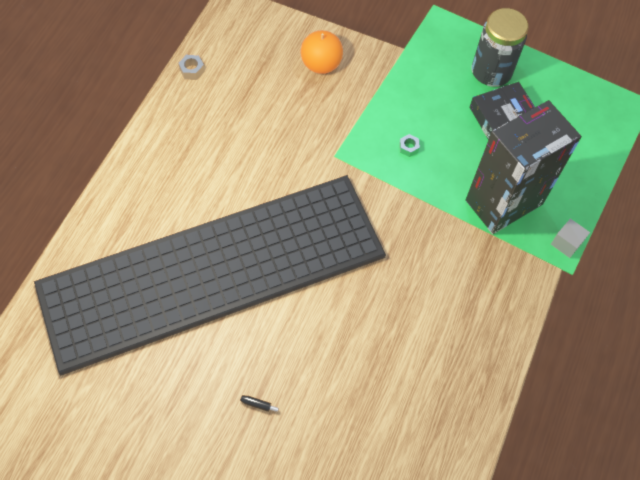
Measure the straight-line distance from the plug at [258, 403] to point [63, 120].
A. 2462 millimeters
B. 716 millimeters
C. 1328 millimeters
C
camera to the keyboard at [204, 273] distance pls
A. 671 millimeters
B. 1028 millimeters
B
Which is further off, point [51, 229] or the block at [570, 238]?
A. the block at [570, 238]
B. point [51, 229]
B
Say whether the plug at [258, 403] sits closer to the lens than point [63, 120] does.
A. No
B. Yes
B
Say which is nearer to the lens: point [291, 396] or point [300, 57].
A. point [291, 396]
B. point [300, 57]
A
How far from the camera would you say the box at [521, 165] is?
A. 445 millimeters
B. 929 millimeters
B
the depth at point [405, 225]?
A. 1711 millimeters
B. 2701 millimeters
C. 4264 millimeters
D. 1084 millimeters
D
